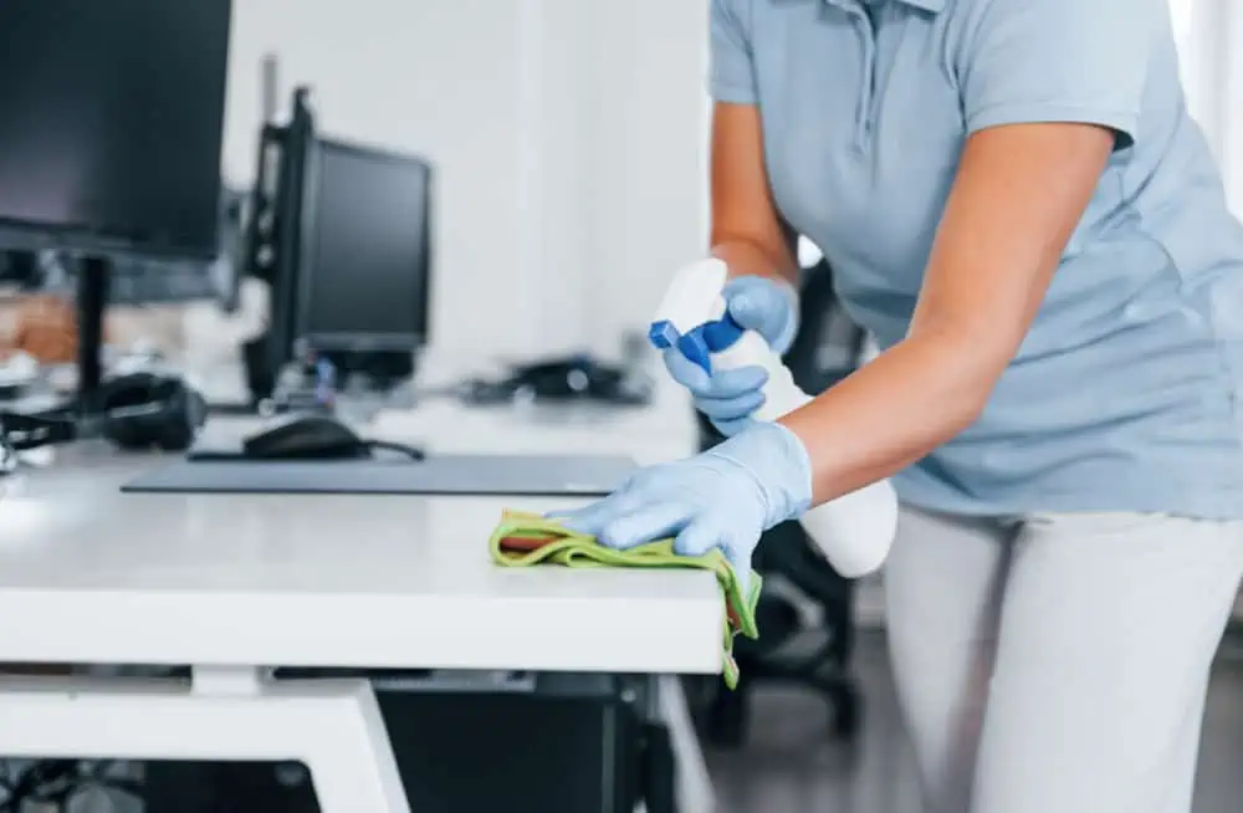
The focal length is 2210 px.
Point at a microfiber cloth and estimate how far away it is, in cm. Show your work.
Location: (660, 553)
Opposite edges: (496, 526), (755, 610)
Size in pixels = sqrt((755 - 496)^2 + (610 - 526)^2) = 272 px
True size ≈ 17.0 cm
Distance from the camera = focal length * true size / size in pixels = 2210 * 17.0 / 272 = 138.1 cm
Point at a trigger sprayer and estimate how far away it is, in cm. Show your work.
Location: (736, 347)
Opposite edges: (676, 275), (883, 563)
Size in pixels = sqrt((883 - 676)^2 + (563 - 275)^2) = 355 px
True size ≈ 26.5 cm
Distance from the camera = focal length * true size / size in pixels = 2210 * 26.5 / 355 = 165.0 cm
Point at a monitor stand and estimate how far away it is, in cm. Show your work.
Location: (91, 332)
Opposite edges: (88, 414), (93, 256)
Size in pixels = sqrt((93 - 88)^2 + (414 - 256)^2) = 158 px
True size ≈ 16.1 cm
Distance from the camera = focal length * true size / size in pixels = 2210 * 16.1 / 158 = 225.2 cm
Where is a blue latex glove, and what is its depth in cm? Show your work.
Location: (709, 497)
Opposite edges: (564, 525), (811, 470)
Size in pixels = sqrt((811 - 564)^2 + (525 - 470)^2) = 253 px
True size ≈ 16.2 cm
Distance from the camera = focal length * true size / size in pixels = 2210 * 16.2 / 253 = 141.5 cm
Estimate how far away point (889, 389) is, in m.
1.536
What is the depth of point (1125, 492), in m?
1.796
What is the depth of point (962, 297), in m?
1.571
